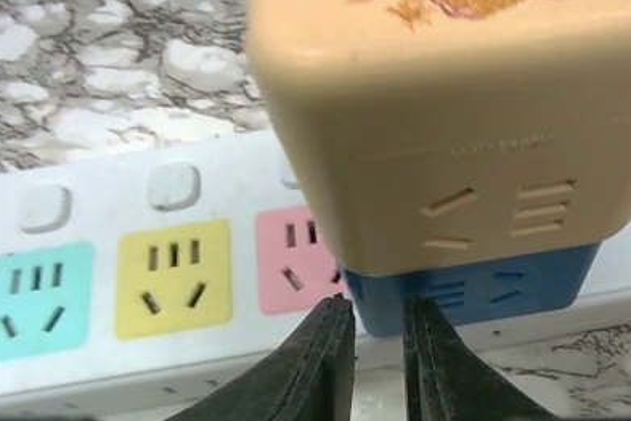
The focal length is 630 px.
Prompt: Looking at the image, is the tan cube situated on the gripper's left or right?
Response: right

